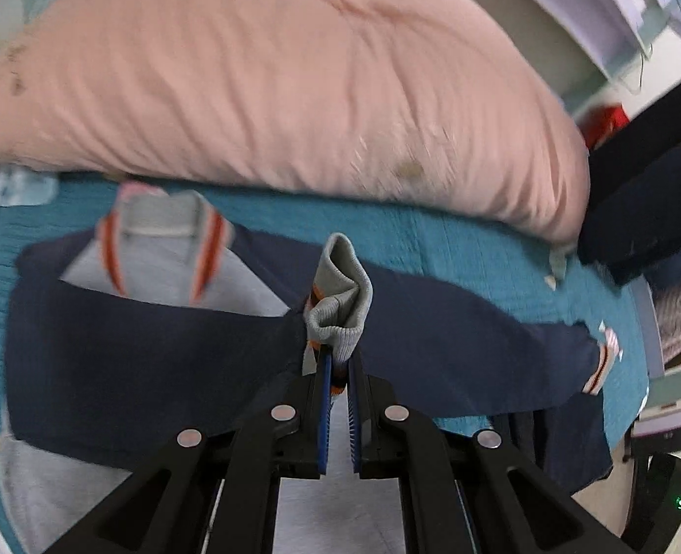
Guess how far the spot at (362, 37) is from the lens. Measure in inches. Format: JSON
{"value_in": 8.7}
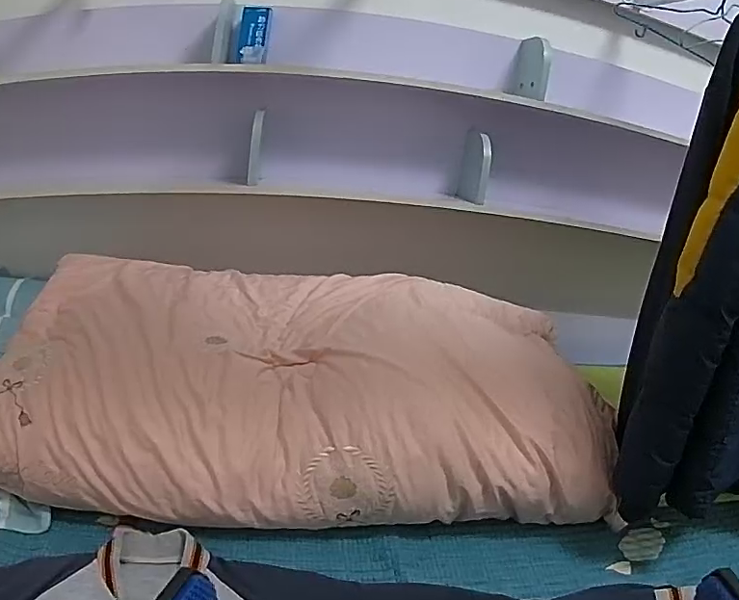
Guess how far the spot at (420, 226) is from the lens. Measure in inches. Format: JSON
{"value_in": 49.6}
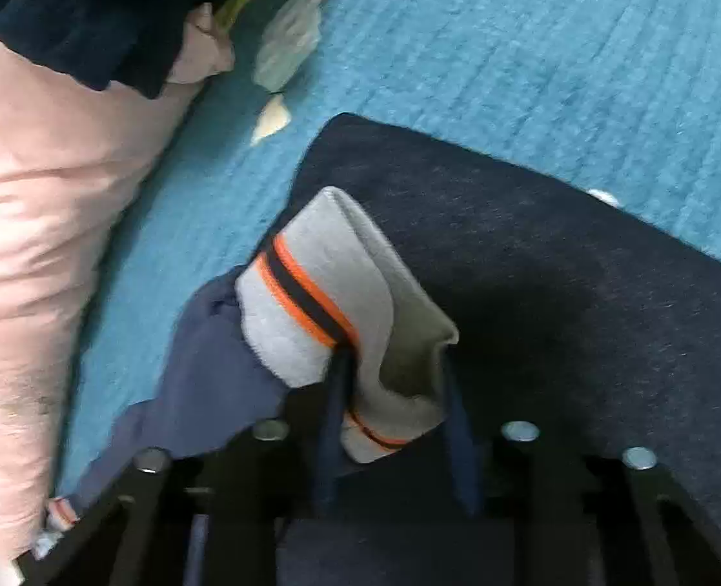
Guess how far the spot at (592, 141) is from the lens. Measure in inches. Format: JSON
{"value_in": 6.5}
